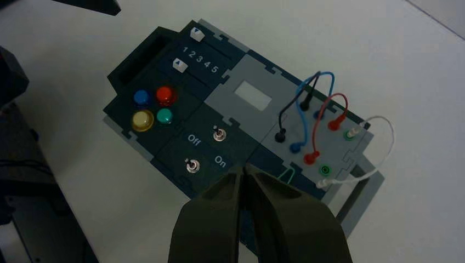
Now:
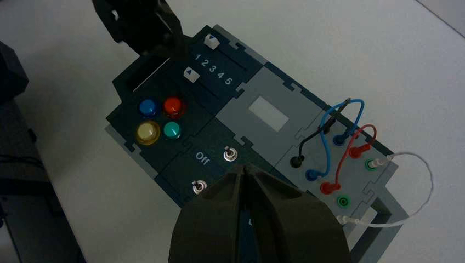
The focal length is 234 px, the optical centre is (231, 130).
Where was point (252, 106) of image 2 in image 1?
[237, 90]
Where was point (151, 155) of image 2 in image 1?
[147, 140]
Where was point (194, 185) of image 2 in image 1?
[187, 163]
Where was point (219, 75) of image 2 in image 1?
[206, 65]
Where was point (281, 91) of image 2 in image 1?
[263, 74]
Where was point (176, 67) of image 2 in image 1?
[166, 59]
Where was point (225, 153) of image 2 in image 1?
[215, 134]
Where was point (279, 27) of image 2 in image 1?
[261, 19]
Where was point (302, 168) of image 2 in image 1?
[286, 143]
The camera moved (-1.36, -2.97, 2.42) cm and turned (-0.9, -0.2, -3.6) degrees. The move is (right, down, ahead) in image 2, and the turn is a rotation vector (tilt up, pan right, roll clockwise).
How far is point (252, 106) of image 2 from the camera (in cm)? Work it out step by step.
Match in image 1: (237, 90)
Lens distortion: small
With the camera's turn undone = (237, 90) rotated by (0.9, 0.2, 3.6) degrees = (240, 87)
Parallax in y = 87 - 106 = -19 px
Pixels from centre = 87 - 130 = -43 px
Depth = (focal length * move down - pixels from centre * move ahead) / parallax = (234 * (-2.97) - (-43) * 2.42) / (-19) = (-694.98 - (-104.06)) / (-19) = -590.92 / (-19) = 31.1 cm
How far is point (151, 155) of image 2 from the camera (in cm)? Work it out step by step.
Match in image 1: (147, 140)
Lens distortion: small
With the camera's turn undone = (147, 140) rotated by (0.9, 0.2, 3.6) degrees = (148, 131)
Parallax in y = 131 - 155 = -24 px
Pixels from centre = 131 - 130 = 1 px
Depth = (focal length * move down - pixels from centre * move ahead) / parallax = (234 * (-2.97) - 1 * 2.42) / (-24) = (-694.98 - 2.42) / (-24) = -697.4 / (-24) = 29.1 cm
